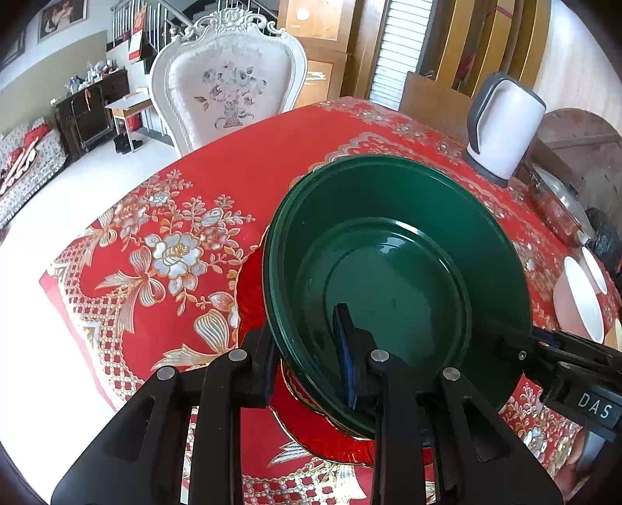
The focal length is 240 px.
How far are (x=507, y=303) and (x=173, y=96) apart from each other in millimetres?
764

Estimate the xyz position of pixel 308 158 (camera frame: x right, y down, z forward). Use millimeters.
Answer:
(1, -133, 313)

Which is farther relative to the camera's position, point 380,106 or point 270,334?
point 380,106

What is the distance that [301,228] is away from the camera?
136 mm

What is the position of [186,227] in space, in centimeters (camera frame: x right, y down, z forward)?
(-11.7, -2.7, 21.0)

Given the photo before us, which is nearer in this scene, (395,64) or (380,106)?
(380,106)

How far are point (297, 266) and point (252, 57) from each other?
2.313 feet

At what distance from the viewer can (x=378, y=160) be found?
0.497 ft

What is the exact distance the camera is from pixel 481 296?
14.8 centimetres

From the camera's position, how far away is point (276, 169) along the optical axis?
28.5 cm

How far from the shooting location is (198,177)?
0.262 meters

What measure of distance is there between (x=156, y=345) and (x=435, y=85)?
3.726 feet

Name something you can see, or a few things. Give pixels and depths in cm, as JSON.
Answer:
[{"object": "worktop", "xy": [241, 167], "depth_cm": 28.2}, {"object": "red plates", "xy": [252, 288], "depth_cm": 13.2}]

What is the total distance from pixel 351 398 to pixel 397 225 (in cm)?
14.7

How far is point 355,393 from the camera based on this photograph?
0.067 m

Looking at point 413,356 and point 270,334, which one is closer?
point 270,334

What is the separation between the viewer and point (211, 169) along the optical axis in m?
0.275

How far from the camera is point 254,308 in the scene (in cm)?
12.5
